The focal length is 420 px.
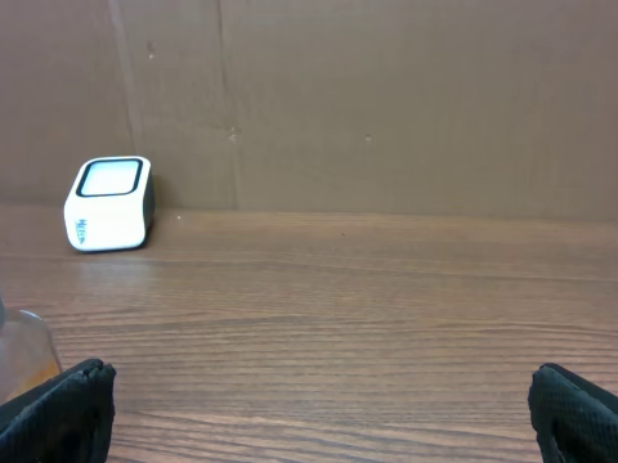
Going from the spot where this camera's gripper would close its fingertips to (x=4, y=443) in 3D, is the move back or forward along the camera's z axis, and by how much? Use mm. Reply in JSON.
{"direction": "back", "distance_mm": 31}

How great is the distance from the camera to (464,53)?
52.4 centimetres

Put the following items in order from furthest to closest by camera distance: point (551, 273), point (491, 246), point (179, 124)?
1. point (179, 124)
2. point (491, 246)
3. point (551, 273)

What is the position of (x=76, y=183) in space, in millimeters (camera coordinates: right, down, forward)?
(-293, -61, 541)

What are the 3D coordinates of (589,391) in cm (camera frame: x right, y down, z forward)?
(5.2, 3.0, 7.4)

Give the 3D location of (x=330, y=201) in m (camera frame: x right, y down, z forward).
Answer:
(0.033, -0.046, 0.632)

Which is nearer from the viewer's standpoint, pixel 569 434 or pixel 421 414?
pixel 569 434

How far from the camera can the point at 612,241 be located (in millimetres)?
538

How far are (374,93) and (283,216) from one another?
0.216 m

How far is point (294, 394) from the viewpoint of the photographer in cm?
32.2

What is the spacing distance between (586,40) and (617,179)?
201 mm

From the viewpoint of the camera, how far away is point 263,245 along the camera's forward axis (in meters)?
0.542

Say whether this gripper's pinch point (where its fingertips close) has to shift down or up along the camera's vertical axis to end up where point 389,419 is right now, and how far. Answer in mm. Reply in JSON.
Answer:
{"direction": "down", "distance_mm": 101}

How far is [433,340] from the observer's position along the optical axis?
371 mm

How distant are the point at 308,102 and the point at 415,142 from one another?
0.521 ft

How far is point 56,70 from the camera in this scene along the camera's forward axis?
59.5 centimetres

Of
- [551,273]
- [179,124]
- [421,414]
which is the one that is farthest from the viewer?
[179,124]

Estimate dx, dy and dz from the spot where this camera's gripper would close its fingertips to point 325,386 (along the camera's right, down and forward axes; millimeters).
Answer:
(8, 87, 232)

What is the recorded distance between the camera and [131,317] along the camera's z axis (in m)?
0.414

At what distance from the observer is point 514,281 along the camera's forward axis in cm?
45.5

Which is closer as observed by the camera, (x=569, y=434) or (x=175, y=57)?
(x=569, y=434)

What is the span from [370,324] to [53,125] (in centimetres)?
55.3

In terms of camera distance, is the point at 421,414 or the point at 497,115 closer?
the point at 421,414

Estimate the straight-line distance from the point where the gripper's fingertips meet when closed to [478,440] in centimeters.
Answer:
24.1

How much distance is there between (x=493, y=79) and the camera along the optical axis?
0.533 metres

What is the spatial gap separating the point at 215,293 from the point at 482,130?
16.19 inches

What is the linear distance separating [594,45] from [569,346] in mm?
387
